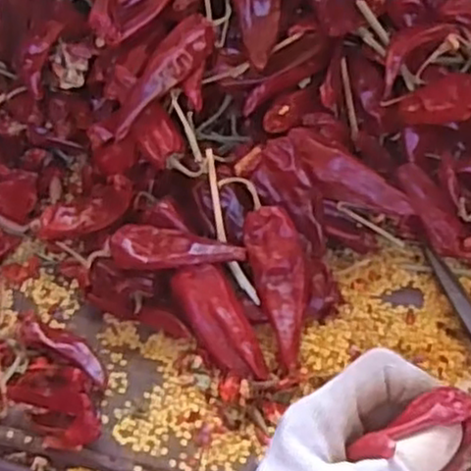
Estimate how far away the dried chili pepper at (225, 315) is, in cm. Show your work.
Edges: (191, 267), (252, 379)
Actual size ≈ 7.5 cm
Size in the image = sqrt((252 - 191)^2 + (379 - 267)^2) = 128 px
Focal length ≈ 700 px
Depth = focal length * actual size / size in the image = 700 * 7.5 / 128 = 41.0 cm
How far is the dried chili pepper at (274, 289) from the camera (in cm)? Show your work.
Edges: (251, 212), (296, 371)
Actual size ≈ 10.0 cm
Size in the image = sqrt((296 - 251)^2 + (371 - 212)^2) = 165 px
Depth = focal length * actual size / size in the image = 700 * 10.0 / 165 = 42.4 cm
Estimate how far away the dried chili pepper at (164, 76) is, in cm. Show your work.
Edges: (214, 27), (115, 132)
Actual size ≈ 9.5 cm
Size in the image = sqrt((214 - 115)^2 + (132 - 27)^2) = 144 px
Depth = focal length * actual size / size in the image = 700 * 9.5 / 144 = 46.2 cm
